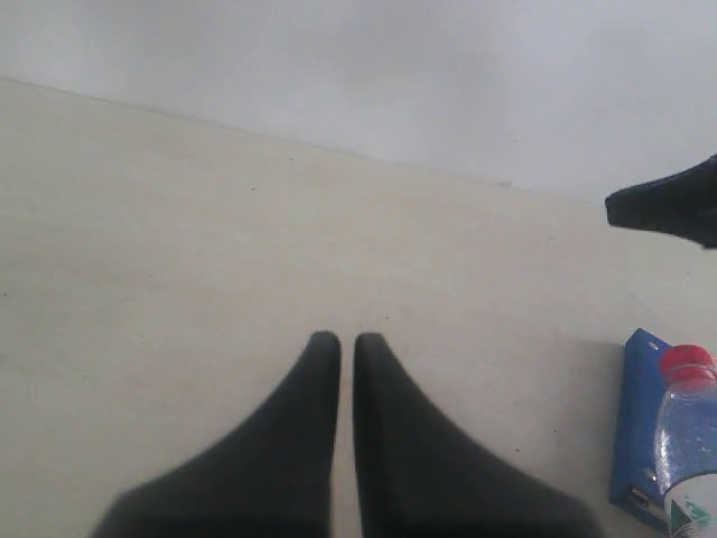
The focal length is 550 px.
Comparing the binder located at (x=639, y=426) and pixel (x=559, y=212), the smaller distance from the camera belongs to the binder located at (x=639, y=426).
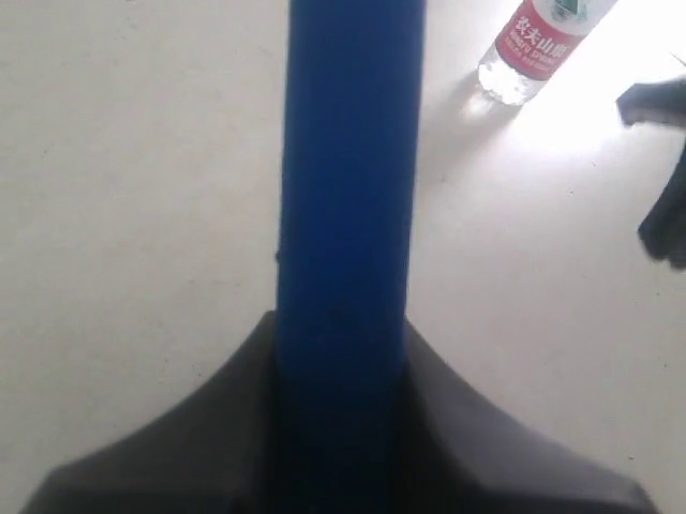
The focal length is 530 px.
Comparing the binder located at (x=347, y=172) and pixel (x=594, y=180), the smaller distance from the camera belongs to the binder located at (x=347, y=172).
